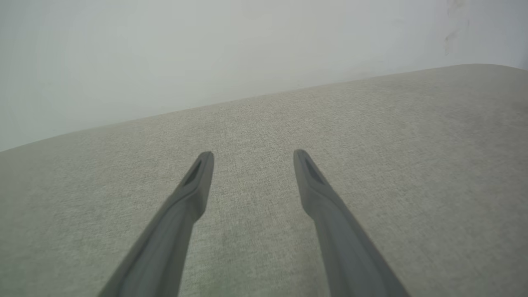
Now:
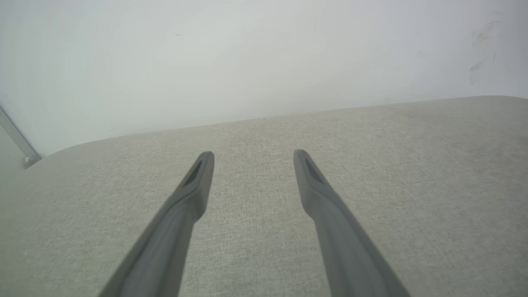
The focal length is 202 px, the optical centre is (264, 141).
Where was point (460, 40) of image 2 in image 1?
[436, 7]
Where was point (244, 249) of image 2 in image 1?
[197, 284]
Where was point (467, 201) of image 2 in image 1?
[478, 181]
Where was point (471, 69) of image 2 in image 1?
[447, 39]
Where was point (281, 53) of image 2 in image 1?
[246, 26]
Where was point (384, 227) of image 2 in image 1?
[386, 228]
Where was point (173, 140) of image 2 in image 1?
[115, 135]
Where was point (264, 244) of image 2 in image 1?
[226, 272]
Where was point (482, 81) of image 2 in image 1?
[457, 51]
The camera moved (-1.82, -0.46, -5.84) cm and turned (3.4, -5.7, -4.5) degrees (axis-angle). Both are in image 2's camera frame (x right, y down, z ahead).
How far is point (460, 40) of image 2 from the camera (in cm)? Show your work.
In image 1: (436, 7)
Lens distortion: too large to triangulate
Estimated depth: about 53.8 cm
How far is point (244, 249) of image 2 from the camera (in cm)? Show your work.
In image 1: (197, 284)
Lens distortion: small
Corrected for the turn = (197, 284) rotated by (-3.4, 5.7, 4.5) degrees = (205, 293)
Disparity in y = 293 - 249 = 44 px
Pixels from centre = 293 - 141 = 152 px
Depth = (focal length * move down - pixels from centre * move ahead) / disparity = (202 * (-0.46) - 152 * (-5.84)) / 44 = (-92.92 - (-887.68)) / 44 = 794.76 / 44 = 18.1 cm
